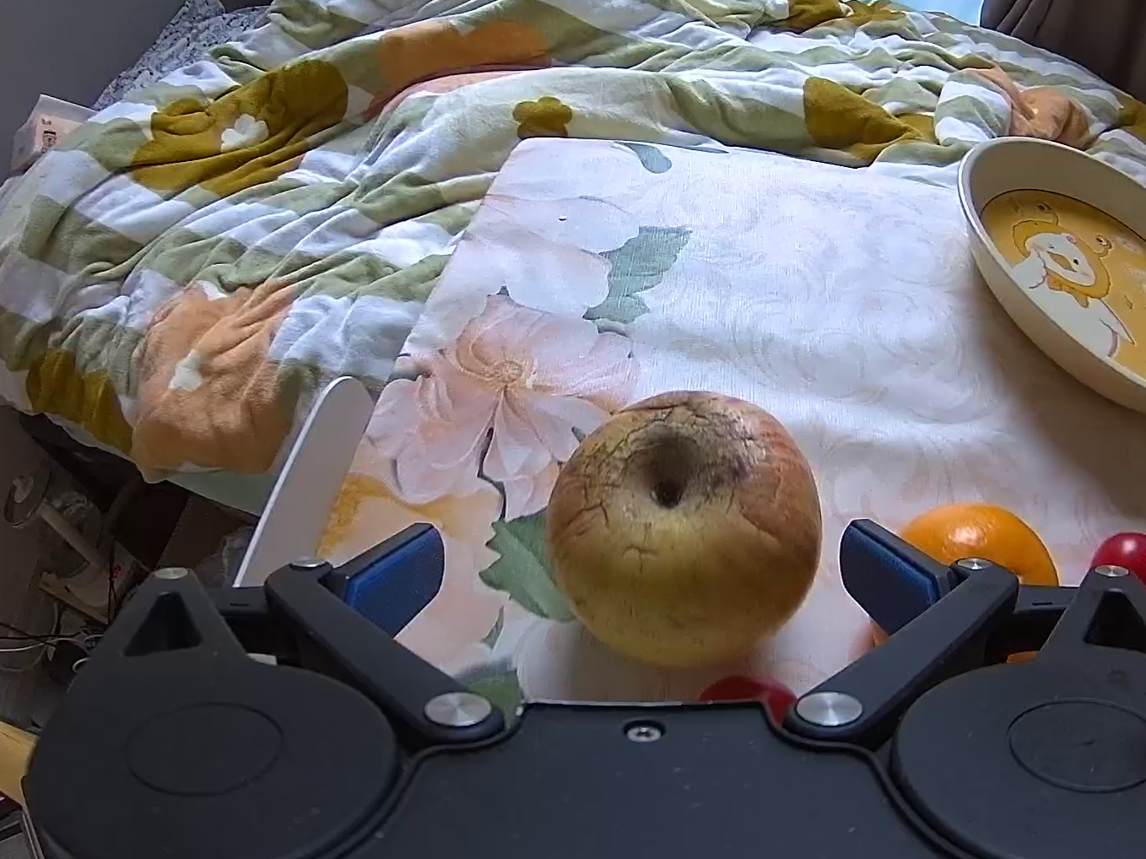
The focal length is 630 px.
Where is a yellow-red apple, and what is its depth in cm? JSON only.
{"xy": [684, 528], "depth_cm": 13.7}
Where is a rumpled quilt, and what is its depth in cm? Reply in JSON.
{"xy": [307, 134], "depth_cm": 70.9}
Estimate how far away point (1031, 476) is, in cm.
20.7
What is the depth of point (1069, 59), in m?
1.07
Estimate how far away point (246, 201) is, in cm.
62.4
